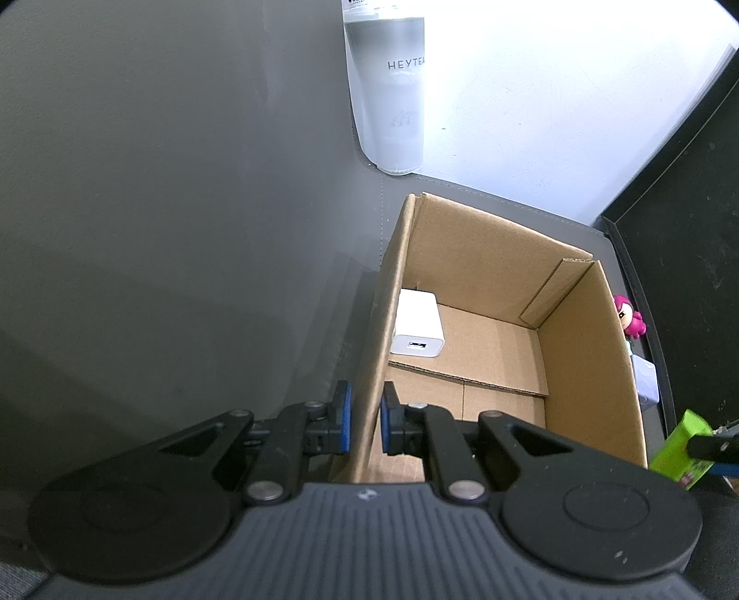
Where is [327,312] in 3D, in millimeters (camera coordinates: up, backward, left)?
(-6, -255, 36)

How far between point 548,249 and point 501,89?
23.3cm

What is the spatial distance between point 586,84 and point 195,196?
425 millimetres

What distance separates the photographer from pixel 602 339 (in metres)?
0.20

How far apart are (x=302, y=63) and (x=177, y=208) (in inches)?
6.03

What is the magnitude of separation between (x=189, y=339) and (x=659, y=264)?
0.52 m

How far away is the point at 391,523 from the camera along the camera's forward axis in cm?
5.0

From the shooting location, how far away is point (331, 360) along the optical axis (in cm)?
23.8

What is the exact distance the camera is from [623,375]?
0.527 ft

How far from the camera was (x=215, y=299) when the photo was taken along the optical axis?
136 millimetres

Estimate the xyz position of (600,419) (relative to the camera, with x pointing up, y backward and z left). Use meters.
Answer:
(-0.072, -0.169, -0.139)

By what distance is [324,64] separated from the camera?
0.22 meters

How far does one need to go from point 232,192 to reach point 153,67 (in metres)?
0.07

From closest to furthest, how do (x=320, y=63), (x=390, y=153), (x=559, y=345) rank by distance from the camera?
(x=320, y=63)
(x=559, y=345)
(x=390, y=153)

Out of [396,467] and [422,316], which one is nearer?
[396,467]

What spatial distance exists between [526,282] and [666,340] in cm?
26.5

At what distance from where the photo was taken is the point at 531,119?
13.54 inches

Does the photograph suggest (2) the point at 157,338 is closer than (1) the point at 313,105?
Yes

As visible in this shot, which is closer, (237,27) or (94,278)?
(94,278)

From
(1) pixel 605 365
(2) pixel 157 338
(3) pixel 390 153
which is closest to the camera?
(2) pixel 157 338

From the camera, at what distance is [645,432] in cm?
25.9

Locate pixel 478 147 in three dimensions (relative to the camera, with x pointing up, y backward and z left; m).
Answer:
(0.201, -0.394, -0.132)

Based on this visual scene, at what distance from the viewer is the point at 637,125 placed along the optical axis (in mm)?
300
